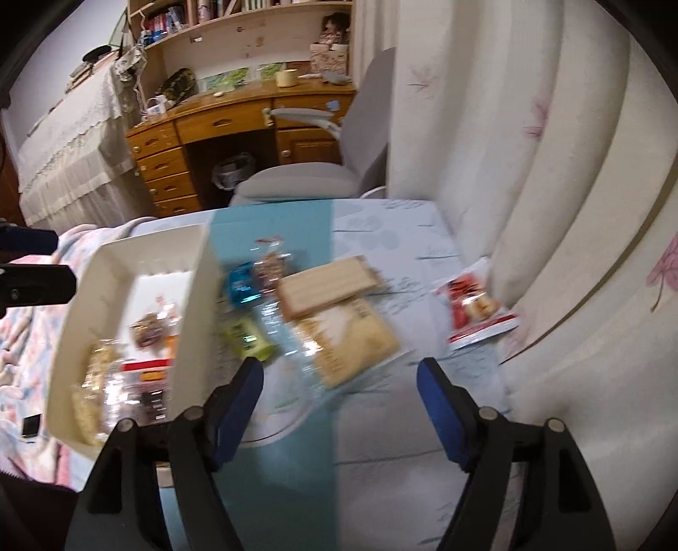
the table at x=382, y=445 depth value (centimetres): 24.3
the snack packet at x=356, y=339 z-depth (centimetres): 28.4
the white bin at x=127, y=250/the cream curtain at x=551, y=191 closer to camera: cream curtain
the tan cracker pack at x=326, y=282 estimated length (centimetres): 12.5
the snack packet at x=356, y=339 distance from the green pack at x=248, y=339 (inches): 5.0
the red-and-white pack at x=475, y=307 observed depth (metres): 0.281
